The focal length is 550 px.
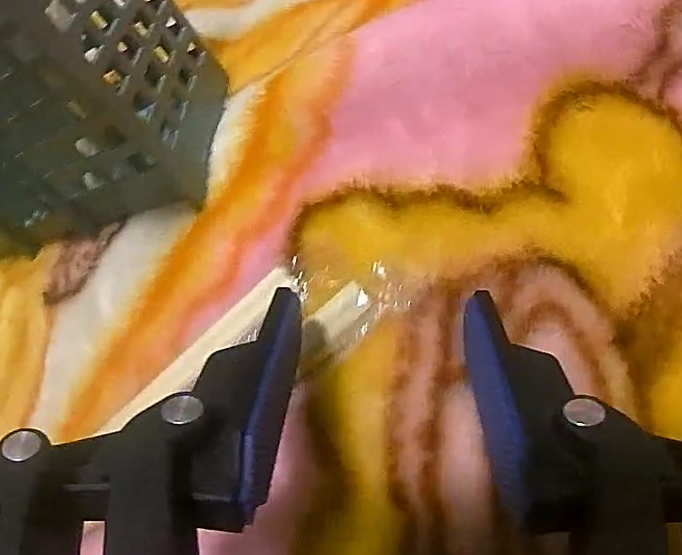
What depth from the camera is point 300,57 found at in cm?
18.3

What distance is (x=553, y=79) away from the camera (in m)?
0.14

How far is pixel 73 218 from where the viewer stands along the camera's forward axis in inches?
7.99

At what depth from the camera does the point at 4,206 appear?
0.677 ft

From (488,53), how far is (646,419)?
113 mm

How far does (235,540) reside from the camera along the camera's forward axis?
130mm

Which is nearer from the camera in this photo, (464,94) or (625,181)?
(625,181)

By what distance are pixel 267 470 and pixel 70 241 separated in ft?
0.58

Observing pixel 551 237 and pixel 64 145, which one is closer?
pixel 551 237

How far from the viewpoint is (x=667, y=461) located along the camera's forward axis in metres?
0.07

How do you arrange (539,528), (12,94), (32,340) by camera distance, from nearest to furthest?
(539,528)
(12,94)
(32,340)

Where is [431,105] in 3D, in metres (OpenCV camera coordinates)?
(0.027, -0.051, 0.155)

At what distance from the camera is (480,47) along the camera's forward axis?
152 millimetres

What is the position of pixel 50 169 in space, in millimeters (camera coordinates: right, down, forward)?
(-109, -35, 180)

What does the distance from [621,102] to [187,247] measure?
0.470 ft

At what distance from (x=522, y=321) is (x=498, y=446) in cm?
4.1

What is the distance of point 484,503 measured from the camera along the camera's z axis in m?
0.11

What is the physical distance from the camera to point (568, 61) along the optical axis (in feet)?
0.45

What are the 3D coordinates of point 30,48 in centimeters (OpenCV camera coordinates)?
(-8.9, -5.9, 12.6)

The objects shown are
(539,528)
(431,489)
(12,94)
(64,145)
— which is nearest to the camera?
(539,528)

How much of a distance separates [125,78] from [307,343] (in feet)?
0.33

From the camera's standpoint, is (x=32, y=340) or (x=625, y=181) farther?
(x=32, y=340)
